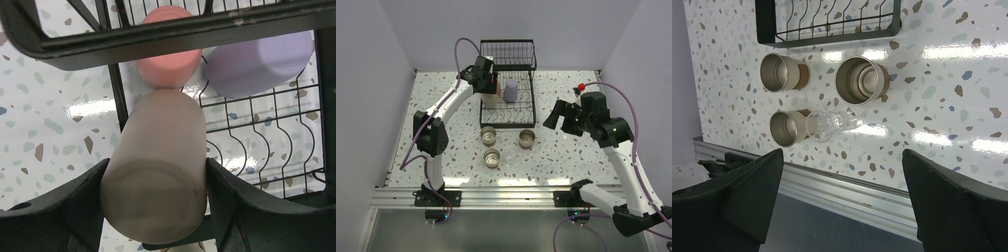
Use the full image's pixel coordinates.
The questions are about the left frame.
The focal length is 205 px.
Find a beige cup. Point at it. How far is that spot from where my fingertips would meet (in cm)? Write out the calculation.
Where the fingertips would meet: pixel (159, 161), depth ≈ 14.8 cm
Beige cup: pixel (162, 157), depth ≈ 10.3 cm
Ahead = object depth − fingertip depth = 10.3 − 14.8 = -4.5 cm
Right of the fingertips ≈ 0.4 cm
Down from the fingertips ≈ -0.9 cm
Straight-line distance = √(ahead² + right² + down²) = √((-4.5)² + 0.4² + (-0.9)²) = 4.6 cm
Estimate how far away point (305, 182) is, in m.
0.328
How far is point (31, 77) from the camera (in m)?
0.289
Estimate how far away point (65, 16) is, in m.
0.283
